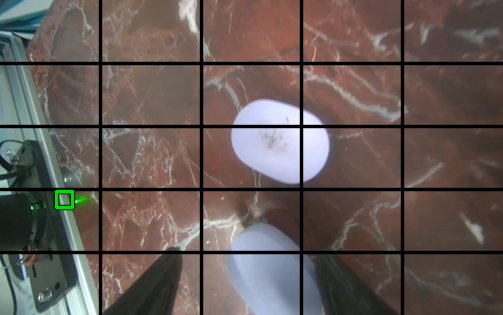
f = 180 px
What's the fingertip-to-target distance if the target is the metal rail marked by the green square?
It measures 26.1 cm.
